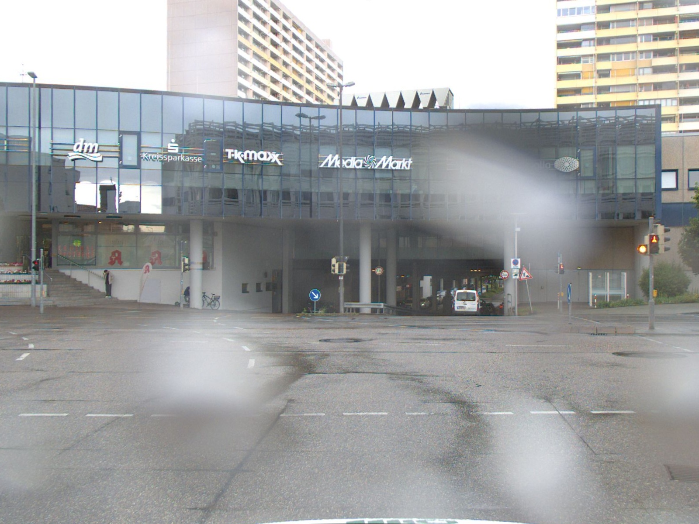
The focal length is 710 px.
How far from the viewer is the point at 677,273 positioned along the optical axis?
44065 mm

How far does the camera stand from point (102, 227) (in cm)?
4888

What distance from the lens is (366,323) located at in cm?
2577

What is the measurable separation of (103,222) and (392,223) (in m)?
21.8

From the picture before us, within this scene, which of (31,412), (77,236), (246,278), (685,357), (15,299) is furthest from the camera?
(246,278)

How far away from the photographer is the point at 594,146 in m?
45.2

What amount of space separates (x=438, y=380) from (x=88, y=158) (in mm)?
35009

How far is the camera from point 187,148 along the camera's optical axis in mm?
41977

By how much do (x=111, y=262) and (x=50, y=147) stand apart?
8.45 m

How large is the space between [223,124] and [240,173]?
11.8 ft

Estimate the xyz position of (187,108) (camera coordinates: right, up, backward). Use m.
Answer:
(-9.76, 8.83, -42.56)

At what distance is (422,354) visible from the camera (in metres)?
14.2

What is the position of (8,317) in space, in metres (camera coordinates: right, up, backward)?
(-19.09, -2.97, -40.00)

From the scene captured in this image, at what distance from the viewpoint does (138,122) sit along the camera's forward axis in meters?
41.5

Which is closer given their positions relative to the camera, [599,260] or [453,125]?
[453,125]

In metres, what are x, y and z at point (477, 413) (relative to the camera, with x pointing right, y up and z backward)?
(1.44, -1.62, -7.88)

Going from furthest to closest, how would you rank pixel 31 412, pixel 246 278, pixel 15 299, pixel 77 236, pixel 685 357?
pixel 246 278
pixel 77 236
pixel 15 299
pixel 685 357
pixel 31 412

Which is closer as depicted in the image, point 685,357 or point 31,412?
point 31,412

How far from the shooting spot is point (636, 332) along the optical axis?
19883 millimetres

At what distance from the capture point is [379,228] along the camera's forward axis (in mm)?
56983

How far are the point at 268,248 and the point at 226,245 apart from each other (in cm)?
713

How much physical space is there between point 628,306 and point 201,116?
88.0 ft

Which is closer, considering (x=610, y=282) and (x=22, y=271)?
(x=22, y=271)
